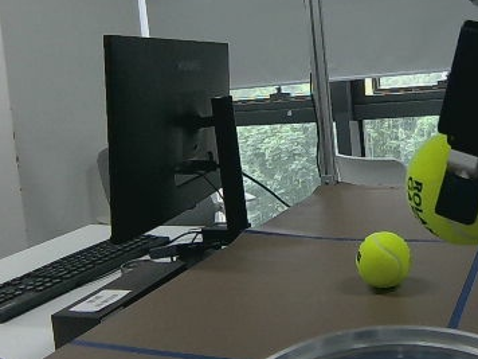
**How far off is the monitor @ (169, 113) from whoever took this picture? I need it in cm. A rough figure will do.**
109

**Not the length, the width: how wide is the ball @ (384, 252)? I need it in cm. A rough figure will do.**
7

